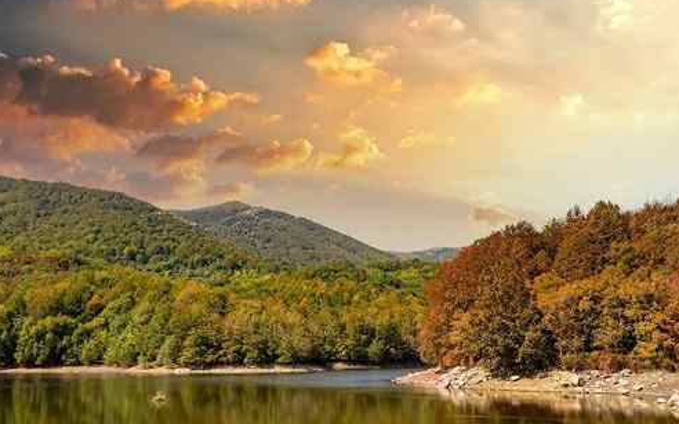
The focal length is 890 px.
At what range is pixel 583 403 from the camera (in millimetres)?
67236

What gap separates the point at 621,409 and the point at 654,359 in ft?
50.6

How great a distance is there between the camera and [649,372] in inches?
3006

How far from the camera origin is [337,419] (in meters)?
60.4

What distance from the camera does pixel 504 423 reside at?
55789mm

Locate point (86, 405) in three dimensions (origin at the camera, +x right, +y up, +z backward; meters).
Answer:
(-21.02, -16.03, -73.66)

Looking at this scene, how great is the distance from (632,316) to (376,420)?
30.7m

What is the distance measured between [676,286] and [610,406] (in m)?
17.7

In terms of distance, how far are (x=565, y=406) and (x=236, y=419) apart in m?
24.1

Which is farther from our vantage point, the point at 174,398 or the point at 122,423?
the point at 174,398

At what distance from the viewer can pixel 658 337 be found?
7519cm

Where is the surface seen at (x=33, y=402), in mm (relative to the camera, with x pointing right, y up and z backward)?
(-26359, -16421, -76541)

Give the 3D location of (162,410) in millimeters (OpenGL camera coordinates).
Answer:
(-13608, -15248, -68093)

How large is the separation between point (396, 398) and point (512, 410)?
1392 centimetres

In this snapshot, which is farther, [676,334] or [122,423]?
[676,334]

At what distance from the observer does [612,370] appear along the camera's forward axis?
258 ft

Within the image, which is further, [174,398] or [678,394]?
[174,398]

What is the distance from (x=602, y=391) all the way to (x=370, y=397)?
19.9m

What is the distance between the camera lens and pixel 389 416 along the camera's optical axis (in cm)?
6123

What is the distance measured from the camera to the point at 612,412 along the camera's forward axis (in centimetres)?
6062

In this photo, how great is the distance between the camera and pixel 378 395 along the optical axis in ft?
256
